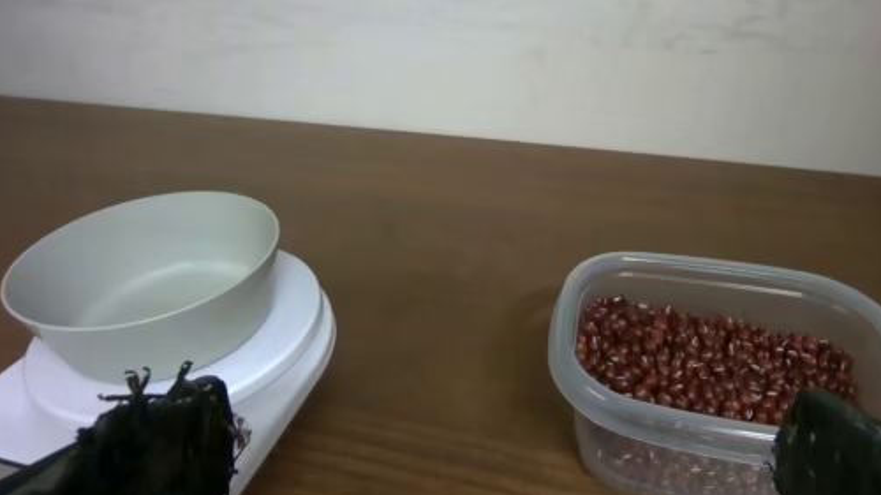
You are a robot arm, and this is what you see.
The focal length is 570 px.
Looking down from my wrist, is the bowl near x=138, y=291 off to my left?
Yes
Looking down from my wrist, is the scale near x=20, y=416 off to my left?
Yes
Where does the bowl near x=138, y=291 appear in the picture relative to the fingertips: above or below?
In the picture, the bowl near x=138, y=291 is above the fingertips.
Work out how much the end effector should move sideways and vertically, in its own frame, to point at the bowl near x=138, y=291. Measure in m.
The sideways and vertical offset from the gripper's axis to the bowl near x=138, y=291 is 0.215 meters left and 0.109 meters down.
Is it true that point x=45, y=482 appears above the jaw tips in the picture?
No.
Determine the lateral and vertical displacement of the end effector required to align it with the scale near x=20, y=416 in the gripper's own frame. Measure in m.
It's 0.235 meters left and 0.133 meters down in the gripper's frame.
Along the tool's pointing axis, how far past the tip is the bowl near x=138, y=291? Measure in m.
Roughly 0.199 meters.
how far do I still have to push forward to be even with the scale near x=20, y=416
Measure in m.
0.129 meters from the fingertips.
